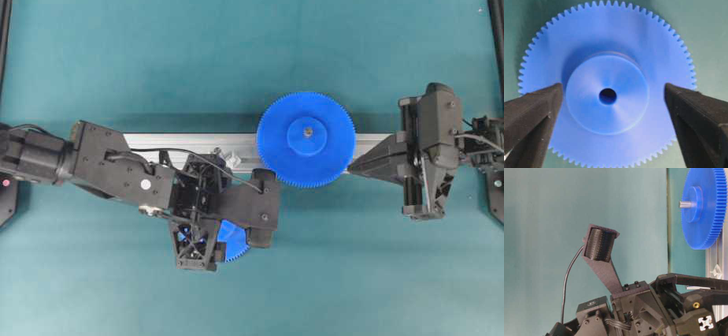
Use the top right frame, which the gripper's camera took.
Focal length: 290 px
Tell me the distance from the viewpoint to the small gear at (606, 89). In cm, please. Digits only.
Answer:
19.6
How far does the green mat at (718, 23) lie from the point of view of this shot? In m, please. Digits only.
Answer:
0.206
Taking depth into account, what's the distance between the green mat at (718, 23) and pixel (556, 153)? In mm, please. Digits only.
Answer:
159
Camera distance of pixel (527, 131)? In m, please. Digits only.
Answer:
0.117
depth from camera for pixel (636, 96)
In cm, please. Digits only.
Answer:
19.1
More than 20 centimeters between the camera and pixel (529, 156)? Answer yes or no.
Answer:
no
